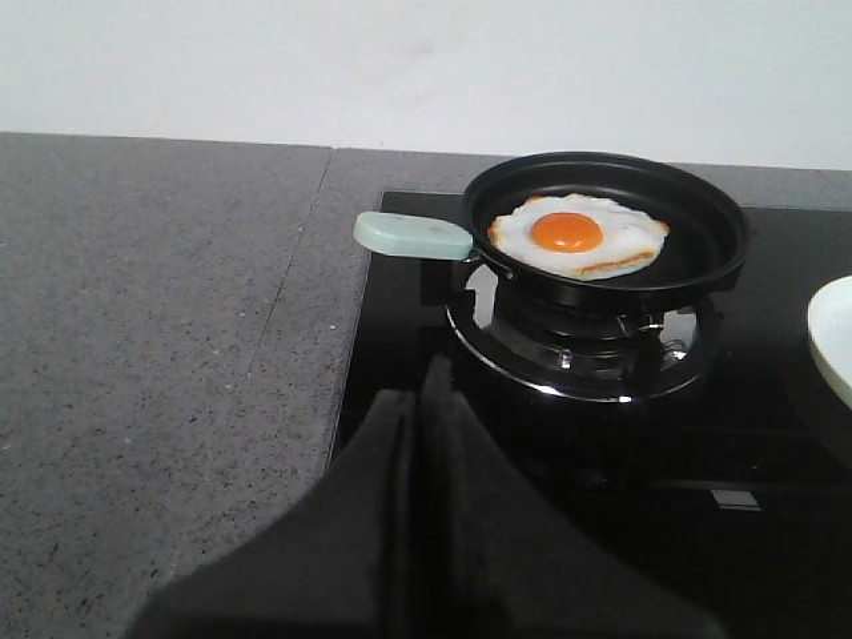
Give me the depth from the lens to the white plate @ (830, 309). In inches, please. 17.0 in
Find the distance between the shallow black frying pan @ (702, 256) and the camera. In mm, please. 390 mm
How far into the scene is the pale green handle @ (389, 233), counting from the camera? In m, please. 0.311 m
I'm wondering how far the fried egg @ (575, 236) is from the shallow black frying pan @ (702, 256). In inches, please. 3.0 in
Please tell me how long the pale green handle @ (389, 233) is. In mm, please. 61 mm
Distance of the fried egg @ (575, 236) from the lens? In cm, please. 38.8 cm
